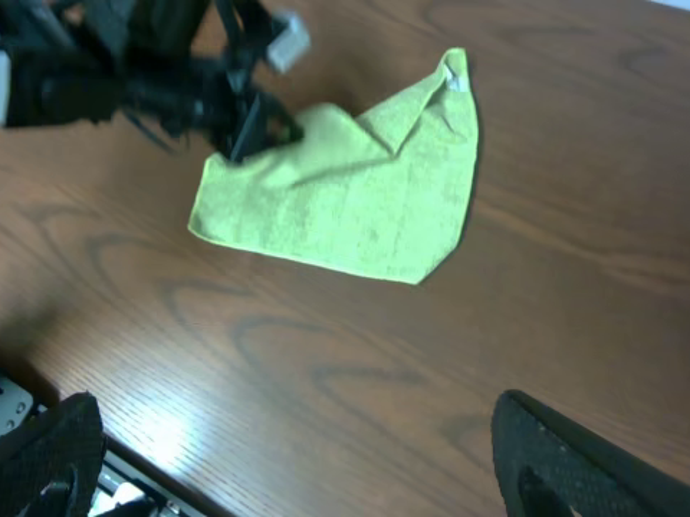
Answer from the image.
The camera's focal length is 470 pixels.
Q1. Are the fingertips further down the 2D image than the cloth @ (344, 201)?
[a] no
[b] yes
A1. b

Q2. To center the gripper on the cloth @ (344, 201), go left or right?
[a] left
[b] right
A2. b

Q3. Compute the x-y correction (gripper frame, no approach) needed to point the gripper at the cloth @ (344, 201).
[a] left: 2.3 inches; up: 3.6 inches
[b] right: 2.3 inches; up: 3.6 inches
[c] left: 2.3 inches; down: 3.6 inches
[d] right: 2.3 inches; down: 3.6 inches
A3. d

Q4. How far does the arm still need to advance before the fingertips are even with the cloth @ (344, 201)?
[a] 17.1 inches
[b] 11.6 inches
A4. a

